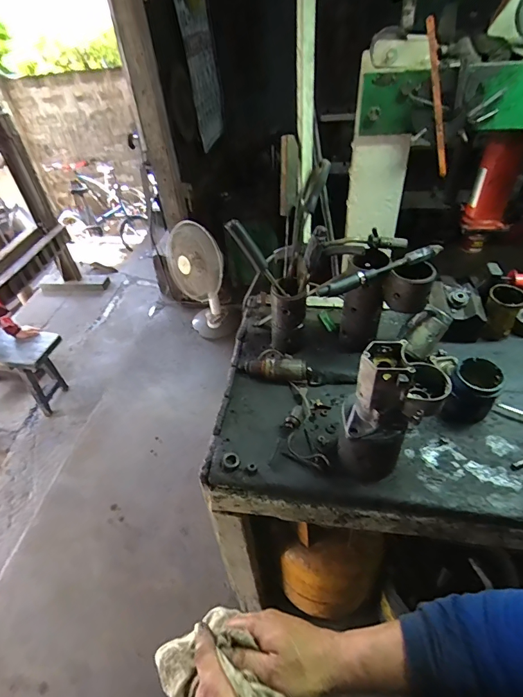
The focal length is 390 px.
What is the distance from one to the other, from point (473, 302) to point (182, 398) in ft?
4.669

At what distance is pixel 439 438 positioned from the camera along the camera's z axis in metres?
0.774

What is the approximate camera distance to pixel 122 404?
198.7cm

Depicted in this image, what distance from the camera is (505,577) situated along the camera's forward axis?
0.928 m

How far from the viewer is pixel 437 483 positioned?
709mm

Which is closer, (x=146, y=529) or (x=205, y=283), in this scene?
(x=146, y=529)

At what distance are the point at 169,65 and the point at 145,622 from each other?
7.749 ft

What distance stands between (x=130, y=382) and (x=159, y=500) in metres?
0.704

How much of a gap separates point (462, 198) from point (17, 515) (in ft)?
7.331

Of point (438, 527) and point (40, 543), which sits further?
point (40, 543)

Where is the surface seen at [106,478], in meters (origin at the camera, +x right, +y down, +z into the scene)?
(-0.684, 0.574, 1.715)

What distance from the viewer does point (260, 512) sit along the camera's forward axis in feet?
2.440

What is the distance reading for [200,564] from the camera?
134.5cm

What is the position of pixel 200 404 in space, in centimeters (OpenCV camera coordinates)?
(-30.3, 27.7, 194.0)

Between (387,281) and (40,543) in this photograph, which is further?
(40,543)

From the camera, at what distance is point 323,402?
0.860m

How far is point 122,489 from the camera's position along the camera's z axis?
1.663 meters

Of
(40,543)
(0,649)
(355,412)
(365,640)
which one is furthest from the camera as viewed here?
(40,543)

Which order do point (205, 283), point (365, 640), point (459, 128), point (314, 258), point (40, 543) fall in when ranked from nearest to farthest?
point (365, 640) < point (314, 258) < point (459, 128) < point (40, 543) < point (205, 283)

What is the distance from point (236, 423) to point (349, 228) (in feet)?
2.169

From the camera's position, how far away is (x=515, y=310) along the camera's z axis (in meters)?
0.891

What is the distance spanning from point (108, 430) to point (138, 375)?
38.6 centimetres

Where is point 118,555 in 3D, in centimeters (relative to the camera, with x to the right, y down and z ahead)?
(-52.1, 75.6, 141.8)
